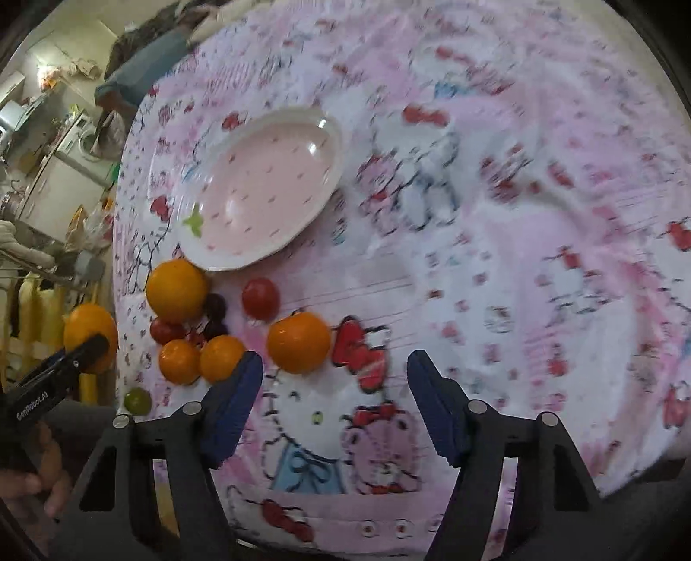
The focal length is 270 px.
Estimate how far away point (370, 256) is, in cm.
18.3
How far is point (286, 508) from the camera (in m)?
0.137
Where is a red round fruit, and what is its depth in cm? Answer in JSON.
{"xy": [260, 293], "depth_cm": 19.1}
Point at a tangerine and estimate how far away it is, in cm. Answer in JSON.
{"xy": [298, 341], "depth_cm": 15.7}
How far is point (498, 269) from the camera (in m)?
0.153
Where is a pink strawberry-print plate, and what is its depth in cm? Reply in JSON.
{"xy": [270, 180], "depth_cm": 25.5}
